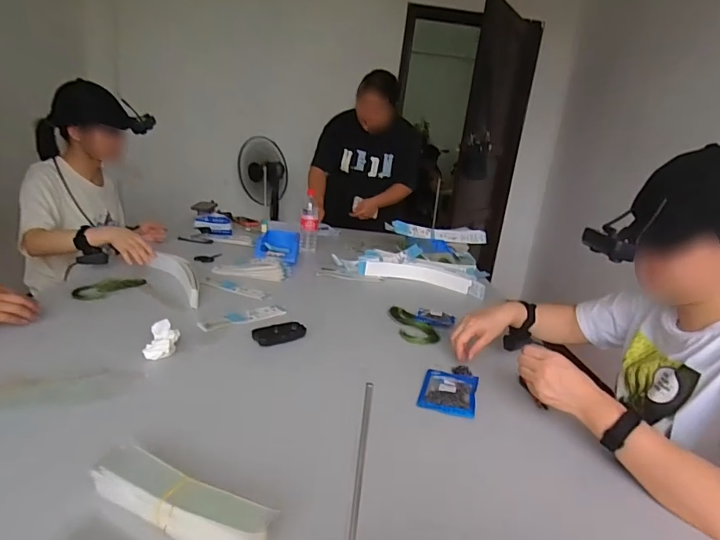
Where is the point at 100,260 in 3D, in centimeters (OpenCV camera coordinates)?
(-66.9, -2.3, 115.2)

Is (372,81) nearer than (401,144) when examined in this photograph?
Yes

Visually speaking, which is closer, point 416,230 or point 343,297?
point 343,297

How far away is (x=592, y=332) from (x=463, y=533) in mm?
574

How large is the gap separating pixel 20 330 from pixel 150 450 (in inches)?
18.32

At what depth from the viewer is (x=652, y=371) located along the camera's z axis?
30.62 inches

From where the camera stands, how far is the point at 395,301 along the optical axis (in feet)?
3.888

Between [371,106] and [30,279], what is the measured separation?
139.6cm

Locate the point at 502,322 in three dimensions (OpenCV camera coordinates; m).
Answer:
(0.289, 0.107, 0.909)

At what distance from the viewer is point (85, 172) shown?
1260 millimetres

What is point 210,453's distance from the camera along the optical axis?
1.798 feet

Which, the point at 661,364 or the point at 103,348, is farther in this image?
the point at 103,348

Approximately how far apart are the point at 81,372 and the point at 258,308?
36.6 centimetres

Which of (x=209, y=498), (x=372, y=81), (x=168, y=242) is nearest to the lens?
(x=209, y=498)

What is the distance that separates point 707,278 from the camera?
0.667 metres

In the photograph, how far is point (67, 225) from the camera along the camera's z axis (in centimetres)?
122.5

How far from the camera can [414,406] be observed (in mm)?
763

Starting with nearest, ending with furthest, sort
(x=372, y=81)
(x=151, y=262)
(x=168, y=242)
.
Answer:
(x=151, y=262), (x=168, y=242), (x=372, y=81)

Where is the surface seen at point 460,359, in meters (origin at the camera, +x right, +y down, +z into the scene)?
(0.205, 0.181, 0.911)

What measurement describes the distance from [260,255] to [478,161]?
60.28 inches

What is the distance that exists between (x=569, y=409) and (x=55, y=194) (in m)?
1.314

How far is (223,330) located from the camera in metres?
0.920

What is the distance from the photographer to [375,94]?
1.922 meters
